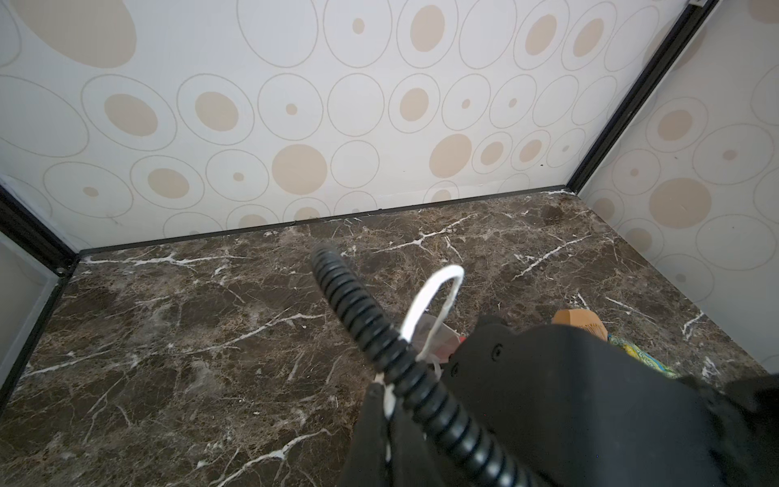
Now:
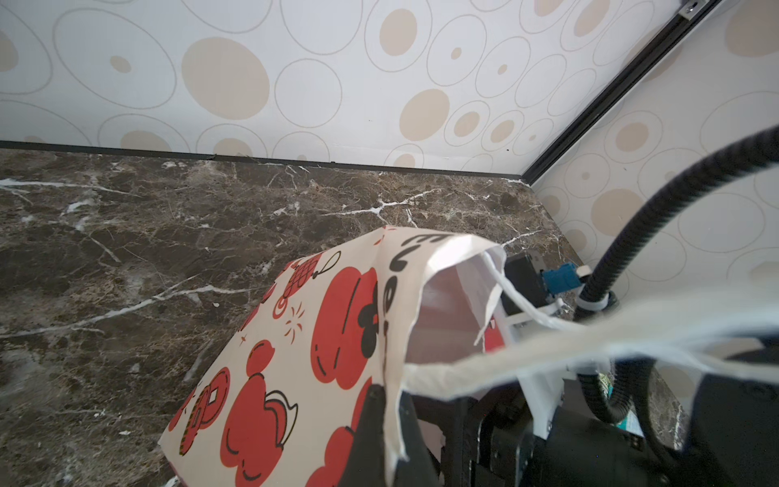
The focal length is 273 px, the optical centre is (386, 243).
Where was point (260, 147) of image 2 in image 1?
[325, 209]
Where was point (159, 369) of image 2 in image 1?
[272, 372]
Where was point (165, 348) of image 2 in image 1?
[275, 358]
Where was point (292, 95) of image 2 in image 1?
[343, 168]
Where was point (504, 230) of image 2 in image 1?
[547, 241]
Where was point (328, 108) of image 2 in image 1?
[370, 170]
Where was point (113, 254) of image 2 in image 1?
[240, 298]
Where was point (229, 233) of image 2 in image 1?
[309, 276]
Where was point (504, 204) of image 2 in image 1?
[545, 216]
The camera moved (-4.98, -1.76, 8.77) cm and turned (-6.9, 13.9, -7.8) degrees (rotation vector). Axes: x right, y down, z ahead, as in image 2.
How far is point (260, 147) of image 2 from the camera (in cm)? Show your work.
In image 1: (325, 209)
Lens distortion: small
With the camera's turn undone = (325, 209) rotated by (6.9, -13.9, 7.8) degrees = (256, 156)
Disparity in y = 156 - 147 = 9 px, too small to triangulate
Depth ~ 46.7 cm
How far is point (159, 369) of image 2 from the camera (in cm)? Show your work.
In image 1: (272, 372)
Lens distortion: small, but non-square pixels can throw off triangulation
Depth ~ 26.5 cm
